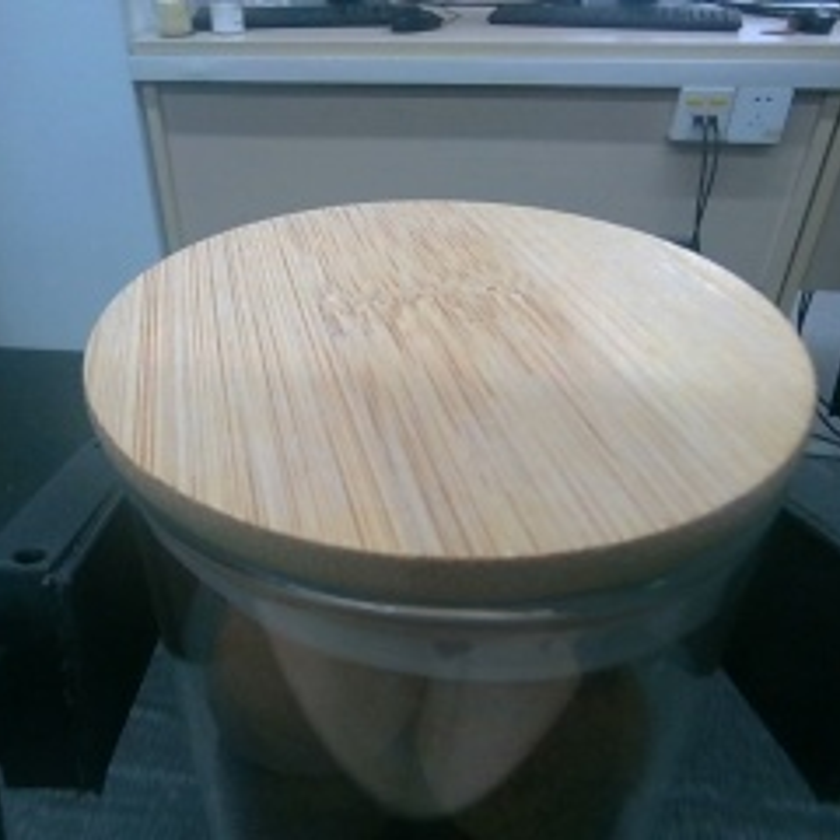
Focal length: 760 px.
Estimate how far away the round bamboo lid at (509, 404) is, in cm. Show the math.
Real size ~ 6.4 cm
Endpoints: (92, 404), (810, 404)
Size in pixels = 810 - 92 = 718 px
Depth = focal length * real size / size in pixels = 760 * 6.4 / 718 = 6.8 cm
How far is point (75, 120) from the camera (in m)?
1.416
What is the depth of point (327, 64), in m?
1.303
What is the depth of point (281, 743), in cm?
7.0
